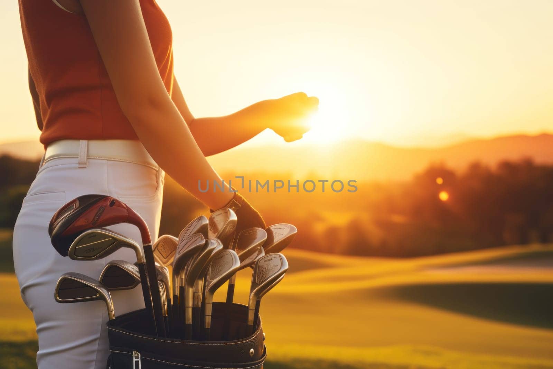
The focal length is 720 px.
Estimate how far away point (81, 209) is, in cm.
132.0
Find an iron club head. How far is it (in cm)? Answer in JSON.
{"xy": [82, 291], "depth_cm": 136.1}
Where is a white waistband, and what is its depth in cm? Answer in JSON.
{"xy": [99, 151], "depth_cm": 146.2}
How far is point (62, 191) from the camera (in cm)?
144.5
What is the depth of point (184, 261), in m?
1.44
